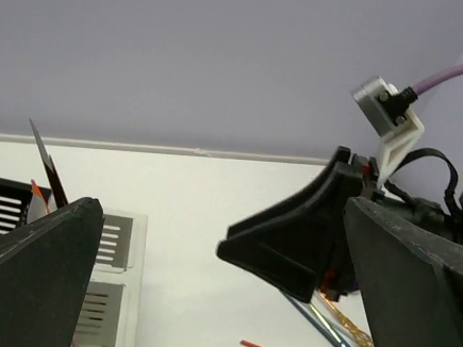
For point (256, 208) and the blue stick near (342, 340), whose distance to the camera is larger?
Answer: Point (256, 208), I'd say.
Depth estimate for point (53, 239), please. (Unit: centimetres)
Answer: I'd say 11.2 cm.
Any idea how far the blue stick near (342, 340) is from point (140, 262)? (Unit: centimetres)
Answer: Somewhere around 33.3 cm.
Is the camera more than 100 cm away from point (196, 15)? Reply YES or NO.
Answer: NO
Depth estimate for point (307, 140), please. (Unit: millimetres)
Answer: About 989 mm.
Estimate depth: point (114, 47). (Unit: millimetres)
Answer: It's roughly 700 mm from the lens.
